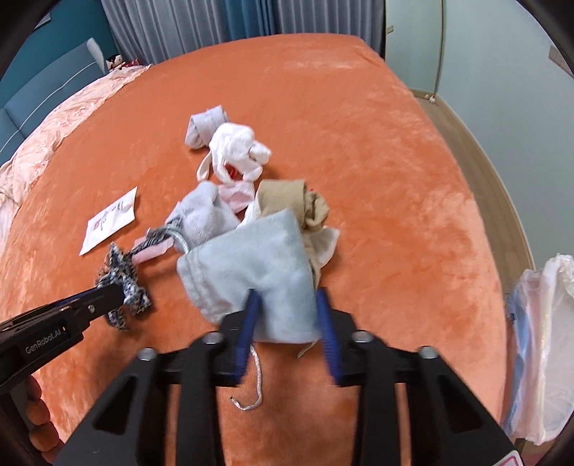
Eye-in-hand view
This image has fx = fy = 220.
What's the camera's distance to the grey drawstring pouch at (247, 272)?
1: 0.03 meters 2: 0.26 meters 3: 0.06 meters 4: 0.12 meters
4
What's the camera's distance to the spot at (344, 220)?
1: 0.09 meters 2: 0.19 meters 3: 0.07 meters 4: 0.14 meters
2
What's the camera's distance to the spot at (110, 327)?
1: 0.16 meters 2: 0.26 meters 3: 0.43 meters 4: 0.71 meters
1
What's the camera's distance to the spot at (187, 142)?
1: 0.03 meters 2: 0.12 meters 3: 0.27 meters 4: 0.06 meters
3
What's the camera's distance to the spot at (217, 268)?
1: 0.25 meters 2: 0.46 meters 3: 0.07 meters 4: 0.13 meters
4
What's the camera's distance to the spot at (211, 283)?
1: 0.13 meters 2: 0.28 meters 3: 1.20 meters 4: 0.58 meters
1
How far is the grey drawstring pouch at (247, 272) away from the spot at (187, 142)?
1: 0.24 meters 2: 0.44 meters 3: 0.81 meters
1
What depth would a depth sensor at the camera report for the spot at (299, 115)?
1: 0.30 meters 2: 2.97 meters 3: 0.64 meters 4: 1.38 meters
1
